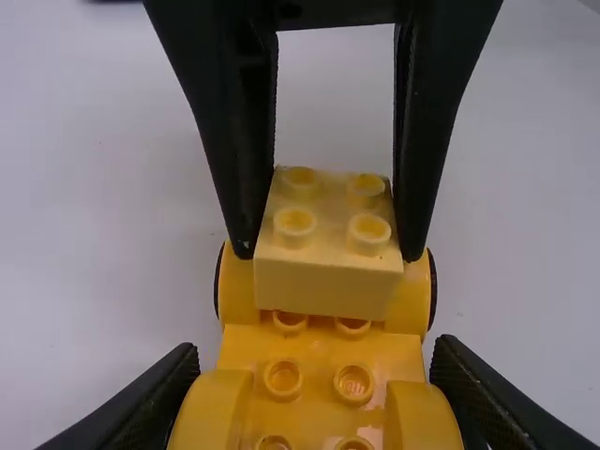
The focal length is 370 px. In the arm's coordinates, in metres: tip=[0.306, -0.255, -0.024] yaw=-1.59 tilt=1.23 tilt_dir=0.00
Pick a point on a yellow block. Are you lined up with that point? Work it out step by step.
Yellow block: pixel (328, 258)
Where the gripper would land if it went straight down: (309, 361)
Error right in the image ≈ 0.006 m
Error up in the image ≈ 0.009 m
Image right, in the arm's axes = (cos(yaw), sin(yaw)) = (cos(-1.59), sin(-1.59)) = (-0.019, -1.000)
Image up, in the arm's axes = (-sin(yaw), cos(yaw)) = (1.000, -0.019)
Move = error right × image right + error up × image up = 0.006 × (-0.019, -1.000) + 0.009 × (1.000, -0.019) = (0.009, -0.006) m
New position = tip + move = (0.306, -0.255) + (0.009, -0.006) = (0.315, -0.261) m
Distance to move = √(0.009² + (-0.006)²) = 0.011 m
Lined up (within 0.02 m)? 0.011 < 0.02, so yes
